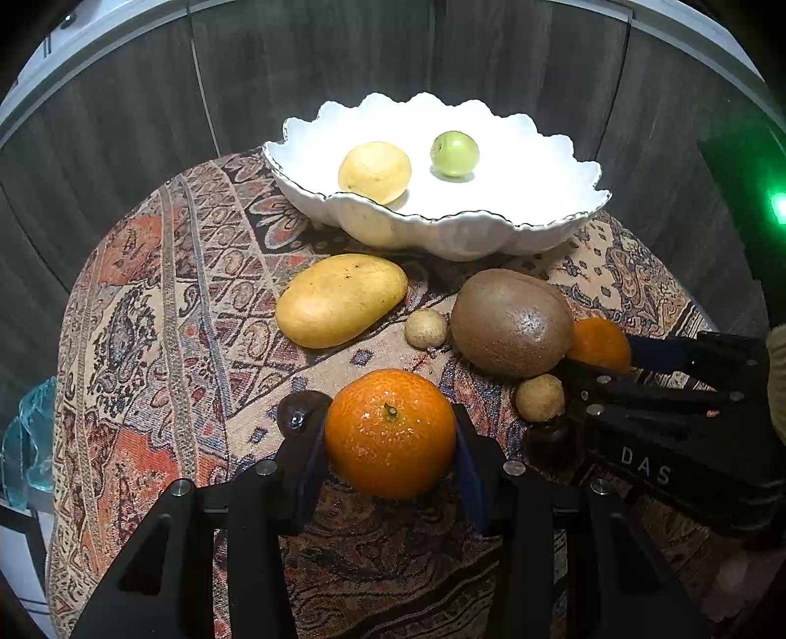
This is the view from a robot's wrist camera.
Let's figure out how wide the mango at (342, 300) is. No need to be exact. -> 5 centimeters
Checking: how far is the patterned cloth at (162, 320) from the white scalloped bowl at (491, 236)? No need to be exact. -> 22 centimeters
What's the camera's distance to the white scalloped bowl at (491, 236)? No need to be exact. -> 14 centimeters
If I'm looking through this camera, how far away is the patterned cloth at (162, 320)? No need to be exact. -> 18 centimeters
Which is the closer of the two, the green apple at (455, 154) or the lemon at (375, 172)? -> the lemon
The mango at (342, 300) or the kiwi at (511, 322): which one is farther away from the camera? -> the mango
